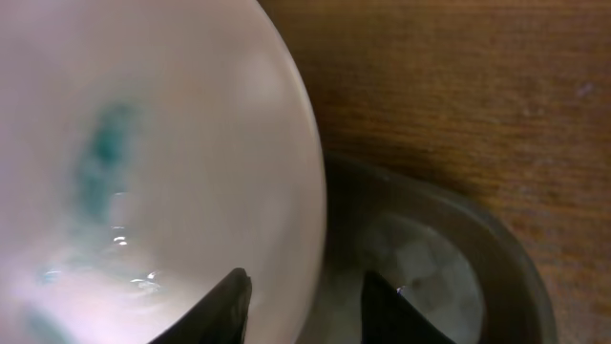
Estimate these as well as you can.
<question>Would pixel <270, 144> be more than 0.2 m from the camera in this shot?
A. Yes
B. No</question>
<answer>B.</answer>
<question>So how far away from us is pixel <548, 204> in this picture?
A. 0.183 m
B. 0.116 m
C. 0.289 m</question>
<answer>B.</answer>
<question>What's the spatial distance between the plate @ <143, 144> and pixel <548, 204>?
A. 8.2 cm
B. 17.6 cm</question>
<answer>B.</answer>
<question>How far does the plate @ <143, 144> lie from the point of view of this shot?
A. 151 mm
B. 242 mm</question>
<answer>A.</answer>
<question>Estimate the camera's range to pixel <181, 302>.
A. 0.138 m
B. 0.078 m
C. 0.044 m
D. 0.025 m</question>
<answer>A.</answer>
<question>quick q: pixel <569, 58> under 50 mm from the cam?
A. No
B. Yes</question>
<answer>A.</answer>
